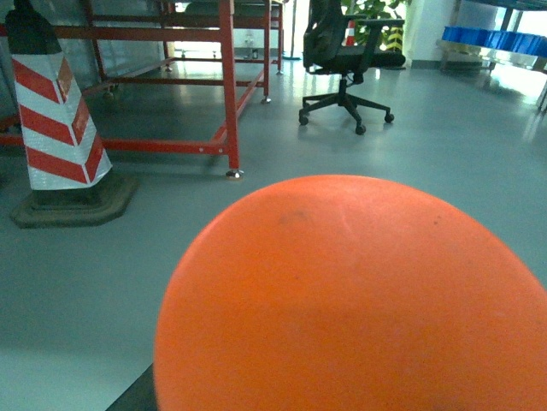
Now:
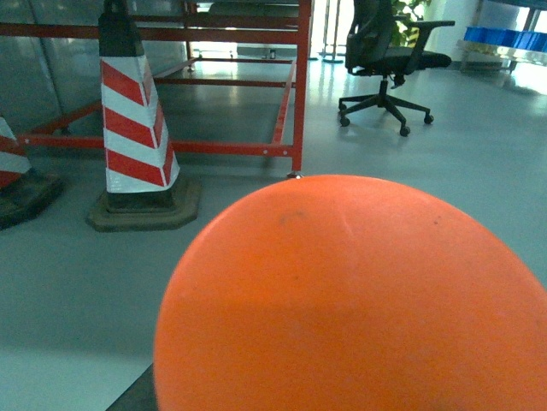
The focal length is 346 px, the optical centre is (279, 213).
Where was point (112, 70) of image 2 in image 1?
[24, 68]
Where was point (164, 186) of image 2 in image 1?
[87, 183]
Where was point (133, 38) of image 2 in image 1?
[44, 35]
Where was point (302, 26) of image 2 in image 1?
[225, 24]
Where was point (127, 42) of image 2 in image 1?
[38, 39]
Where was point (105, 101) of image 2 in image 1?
[20, 99]
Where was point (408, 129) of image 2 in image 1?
[363, 128]
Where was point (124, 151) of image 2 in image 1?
[44, 149]
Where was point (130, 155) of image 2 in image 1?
[50, 152]
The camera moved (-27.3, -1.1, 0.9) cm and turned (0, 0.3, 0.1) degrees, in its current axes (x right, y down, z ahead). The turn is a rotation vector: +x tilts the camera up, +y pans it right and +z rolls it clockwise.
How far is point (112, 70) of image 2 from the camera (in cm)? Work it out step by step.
In image 1: (24, 68)
Lens distortion: small
Without the rotation = (24, 68) rotated by (0, -0.3, -0.1) degrees = (21, 68)
Disparity in x = 21 − 112 = -91 px
Pixels from centre = 21 − 279 = -258 px
Depth = (focal length × move right − pixels from centre × move ahead) / disparity = (346 × (-27.3) − (-258) × 0.9) / (-91) = (-9445.8 − (-232.2)) / (-91) = -9213.6 / (-91) = 101.2 cm
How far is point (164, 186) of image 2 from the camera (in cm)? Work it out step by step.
In image 1: (87, 183)
Lens distortion: small
Without the rotation = (87, 183) rotated by (0, -0.3, -0.1) degrees = (85, 183)
Disparity in x = 85 − 164 = -79 px
Pixels from centre = 85 − 279 = -194 px
Depth = (focal length × move right − pixels from centre × move ahead) / disparity = (346 × (-27.3) − (-194) × 0.9) / (-79) = (-9445.8 − (-174.6)) / (-79) = -9271.2 / (-79) = 117.4 cm
